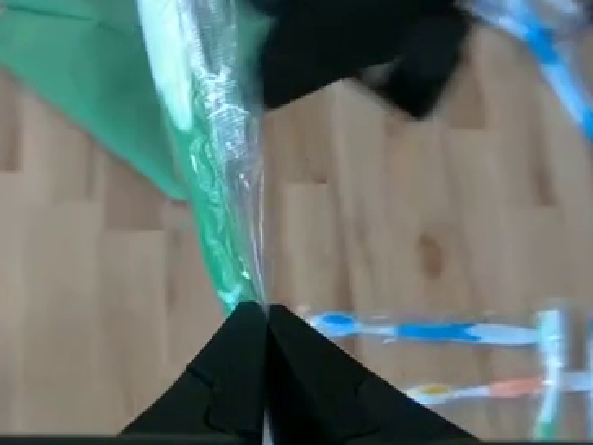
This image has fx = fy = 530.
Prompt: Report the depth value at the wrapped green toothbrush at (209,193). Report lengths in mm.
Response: Roughly 105 millimetres.

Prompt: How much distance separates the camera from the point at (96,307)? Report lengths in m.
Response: It's 0.322 metres away.

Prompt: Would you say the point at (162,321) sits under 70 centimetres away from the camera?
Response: Yes

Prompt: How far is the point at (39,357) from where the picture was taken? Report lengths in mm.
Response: 304 millimetres from the camera.

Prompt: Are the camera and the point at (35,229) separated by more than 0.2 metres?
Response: Yes

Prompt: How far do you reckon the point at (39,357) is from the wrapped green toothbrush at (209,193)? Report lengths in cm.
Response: About 25.9 centimetres, straight-line.

